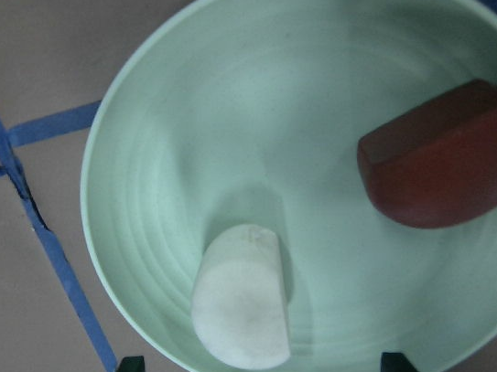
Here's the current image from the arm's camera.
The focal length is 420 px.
i wonder if the white bun is wider than 0.8 in yes
Before I go further, how long is the white bun? 2.6 in.
What's the distance from my viewpoint to the plate? Looks like 7.1 in.
